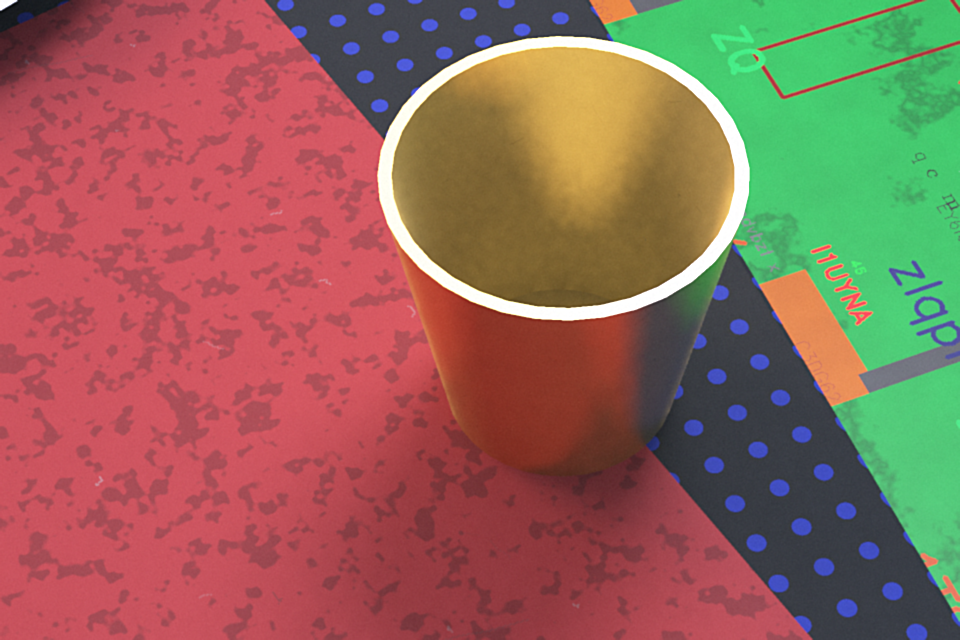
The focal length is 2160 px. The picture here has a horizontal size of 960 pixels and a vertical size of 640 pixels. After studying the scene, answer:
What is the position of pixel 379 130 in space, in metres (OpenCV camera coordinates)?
(-0.030, -0.056, 0.636)

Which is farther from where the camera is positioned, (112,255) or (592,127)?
(112,255)

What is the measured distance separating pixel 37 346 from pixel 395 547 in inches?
4.67

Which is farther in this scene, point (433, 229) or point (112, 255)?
point (112, 255)

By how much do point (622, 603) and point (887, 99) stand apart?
1.122m

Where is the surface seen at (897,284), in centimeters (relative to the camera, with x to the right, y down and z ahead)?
(29.0, -2.5, 150.1)

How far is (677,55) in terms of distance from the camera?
64.38 inches

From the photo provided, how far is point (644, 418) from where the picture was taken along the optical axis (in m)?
0.548

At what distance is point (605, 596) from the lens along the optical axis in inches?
21.29

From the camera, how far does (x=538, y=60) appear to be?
538mm

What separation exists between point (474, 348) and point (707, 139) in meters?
0.078

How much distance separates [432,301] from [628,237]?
8.4 centimetres

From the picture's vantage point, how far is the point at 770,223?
60.48 inches

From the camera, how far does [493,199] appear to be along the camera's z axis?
0.565m

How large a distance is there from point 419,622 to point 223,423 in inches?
3.16

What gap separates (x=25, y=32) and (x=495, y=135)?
186 mm

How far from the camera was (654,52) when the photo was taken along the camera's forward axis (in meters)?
1.638

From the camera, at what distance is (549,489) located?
560 mm

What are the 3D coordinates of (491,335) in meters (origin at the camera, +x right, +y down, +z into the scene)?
(0.003, 0.004, 0.500)

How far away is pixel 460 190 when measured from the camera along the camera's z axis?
55.4 centimetres
